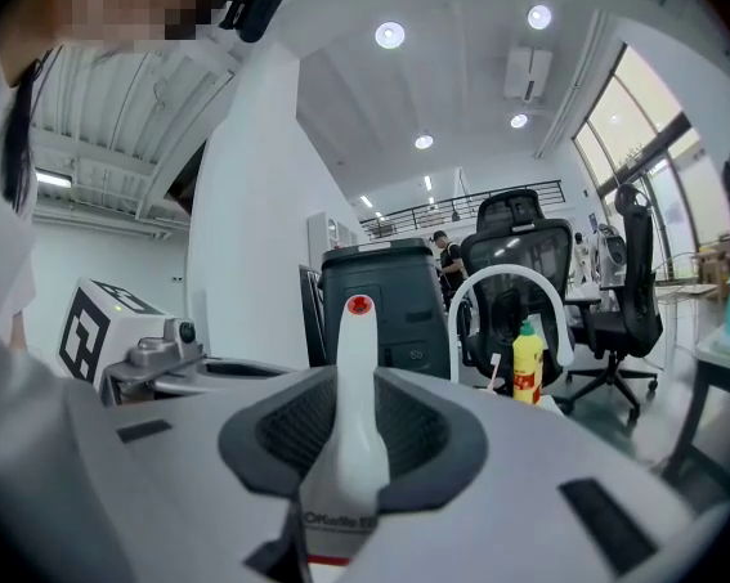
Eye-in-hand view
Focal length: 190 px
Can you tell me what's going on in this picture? A fisheye view from a gripper shows a bright, high-ceilinged workspace with a white handheld device in front, a large dark bin, black office chairs, a bottle and a few people.
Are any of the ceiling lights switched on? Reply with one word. Yes
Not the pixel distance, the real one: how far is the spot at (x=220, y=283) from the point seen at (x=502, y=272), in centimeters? Roughly 68.0 centimeters in a straight line.
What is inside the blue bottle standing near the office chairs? The bottle is yellow, not blue.
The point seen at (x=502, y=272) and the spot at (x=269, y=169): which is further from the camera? My answer is the spot at (x=269, y=169).
